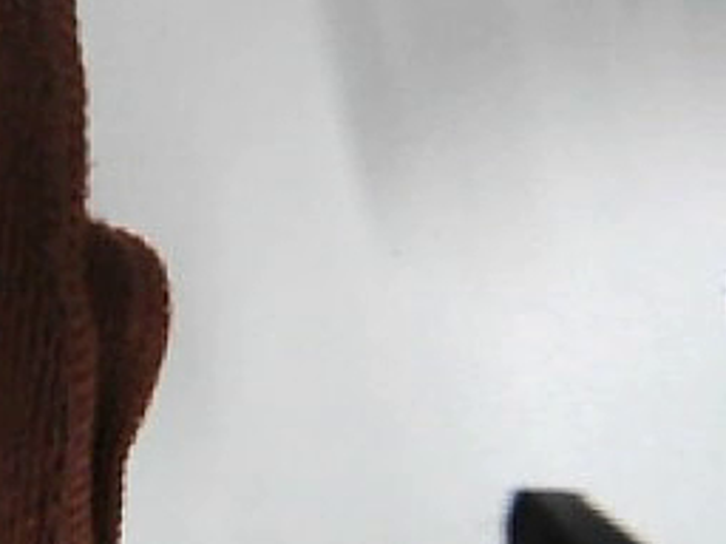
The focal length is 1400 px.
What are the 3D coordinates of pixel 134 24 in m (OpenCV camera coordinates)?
(-0.036, -0.039, 0.216)

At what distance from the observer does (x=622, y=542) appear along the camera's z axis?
11.1 cm

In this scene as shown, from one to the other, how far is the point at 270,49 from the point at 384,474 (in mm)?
82

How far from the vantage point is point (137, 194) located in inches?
8.58

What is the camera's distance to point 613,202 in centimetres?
30.1

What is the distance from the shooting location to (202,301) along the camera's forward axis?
0.228 metres

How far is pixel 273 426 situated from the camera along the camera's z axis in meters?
0.242

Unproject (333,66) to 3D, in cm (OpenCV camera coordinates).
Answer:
(-0.5, -3.6, 24.5)

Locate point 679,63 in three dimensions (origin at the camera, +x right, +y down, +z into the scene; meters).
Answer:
(0.067, -0.045, 0.314)

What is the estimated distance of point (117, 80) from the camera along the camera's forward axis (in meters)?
0.214

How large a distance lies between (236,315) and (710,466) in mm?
142

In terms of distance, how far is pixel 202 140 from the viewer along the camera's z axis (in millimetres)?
227

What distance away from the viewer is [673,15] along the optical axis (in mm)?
311

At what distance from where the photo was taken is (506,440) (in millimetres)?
284

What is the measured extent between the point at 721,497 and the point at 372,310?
119mm

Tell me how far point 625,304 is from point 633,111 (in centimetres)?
4.1

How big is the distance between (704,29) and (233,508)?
0.157 m

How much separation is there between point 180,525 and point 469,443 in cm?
7.0
